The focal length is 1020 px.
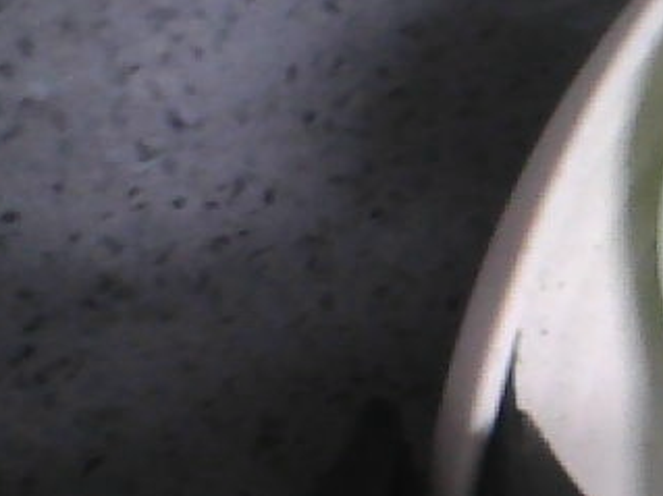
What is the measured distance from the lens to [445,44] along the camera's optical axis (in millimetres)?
171

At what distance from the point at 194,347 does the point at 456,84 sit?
63 mm

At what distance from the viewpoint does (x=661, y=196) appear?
0.517 ft

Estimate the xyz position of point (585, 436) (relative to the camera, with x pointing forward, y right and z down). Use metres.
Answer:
(0.152, 0.038, 0.029)

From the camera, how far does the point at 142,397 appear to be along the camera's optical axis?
0.14m

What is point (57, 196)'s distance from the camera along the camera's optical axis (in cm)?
14.1

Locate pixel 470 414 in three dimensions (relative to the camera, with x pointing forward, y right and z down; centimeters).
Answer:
(11.2, 1.5, 1.8)

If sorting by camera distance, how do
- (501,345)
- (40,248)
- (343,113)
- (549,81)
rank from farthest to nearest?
(549,81), (343,113), (40,248), (501,345)

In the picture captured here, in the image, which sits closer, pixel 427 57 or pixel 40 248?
pixel 40 248

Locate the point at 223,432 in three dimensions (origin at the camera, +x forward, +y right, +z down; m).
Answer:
(0.149, -0.015, 0.026)

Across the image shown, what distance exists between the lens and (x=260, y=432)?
15.1 centimetres

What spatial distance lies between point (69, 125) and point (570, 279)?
0.07 m

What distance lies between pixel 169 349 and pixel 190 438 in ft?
0.04

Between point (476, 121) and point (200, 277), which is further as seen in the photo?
point (476, 121)

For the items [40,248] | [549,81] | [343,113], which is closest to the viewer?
[40,248]

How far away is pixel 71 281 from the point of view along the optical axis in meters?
0.14

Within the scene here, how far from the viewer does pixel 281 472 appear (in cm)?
15.3

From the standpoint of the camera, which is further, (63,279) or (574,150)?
(63,279)

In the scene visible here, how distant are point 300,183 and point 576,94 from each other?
0.05 m

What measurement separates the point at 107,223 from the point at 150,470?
0.113 feet

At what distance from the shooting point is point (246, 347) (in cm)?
15.1

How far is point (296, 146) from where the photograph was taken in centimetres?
15.6

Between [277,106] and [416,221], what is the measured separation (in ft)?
0.10
